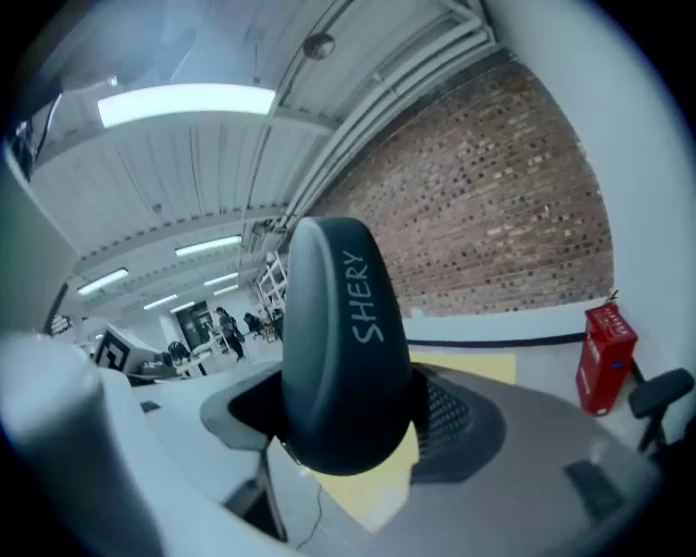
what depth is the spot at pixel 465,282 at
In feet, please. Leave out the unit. 4.5
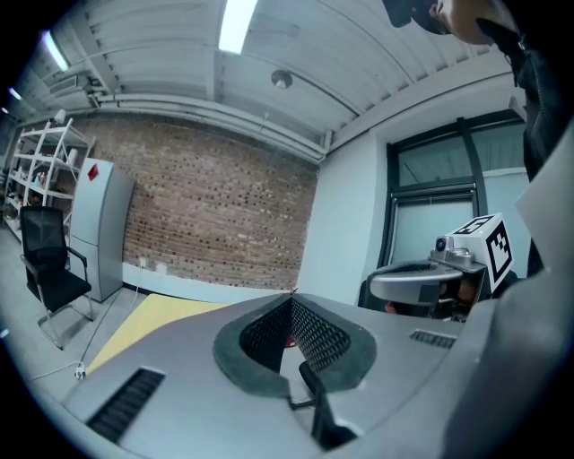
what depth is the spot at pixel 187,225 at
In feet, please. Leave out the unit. 4.9
